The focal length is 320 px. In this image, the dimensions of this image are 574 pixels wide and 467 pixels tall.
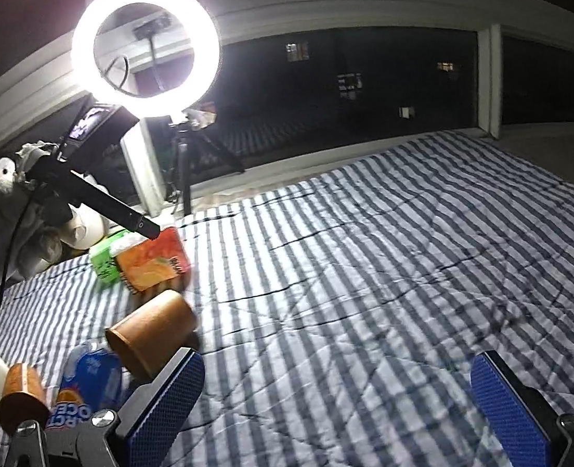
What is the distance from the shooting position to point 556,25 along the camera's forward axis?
1.851 feet

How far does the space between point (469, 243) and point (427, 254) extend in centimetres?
6.0

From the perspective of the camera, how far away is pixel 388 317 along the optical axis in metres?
0.294

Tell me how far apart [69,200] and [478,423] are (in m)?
0.410

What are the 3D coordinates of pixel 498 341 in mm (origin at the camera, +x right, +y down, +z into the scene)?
(188, 96, 232)

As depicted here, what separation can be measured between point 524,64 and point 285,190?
0.826m

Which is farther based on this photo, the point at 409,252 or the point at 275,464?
the point at 409,252

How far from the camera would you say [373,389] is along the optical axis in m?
0.234

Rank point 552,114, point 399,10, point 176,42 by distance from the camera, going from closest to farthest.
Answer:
point 176,42 < point 399,10 < point 552,114

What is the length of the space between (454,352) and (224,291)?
0.266m

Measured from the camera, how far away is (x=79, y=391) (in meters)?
0.216

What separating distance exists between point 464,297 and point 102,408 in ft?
1.200

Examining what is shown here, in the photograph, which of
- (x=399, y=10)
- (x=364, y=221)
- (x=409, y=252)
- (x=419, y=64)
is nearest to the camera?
(x=409, y=252)

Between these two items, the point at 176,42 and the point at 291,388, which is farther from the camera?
the point at 176,42

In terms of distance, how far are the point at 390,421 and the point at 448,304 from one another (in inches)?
5.37

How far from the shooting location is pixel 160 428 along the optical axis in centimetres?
7.9

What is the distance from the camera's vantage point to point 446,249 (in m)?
0.351

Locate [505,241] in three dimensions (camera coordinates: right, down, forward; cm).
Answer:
(26.8, 0.6, 33.2)

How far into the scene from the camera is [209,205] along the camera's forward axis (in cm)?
61.2

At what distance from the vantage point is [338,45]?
2.038ft

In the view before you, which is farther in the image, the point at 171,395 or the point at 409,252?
the point at 409,252

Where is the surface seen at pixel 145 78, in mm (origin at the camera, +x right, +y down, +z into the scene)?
(-289, -305, 542)

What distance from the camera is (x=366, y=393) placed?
0.231 metres
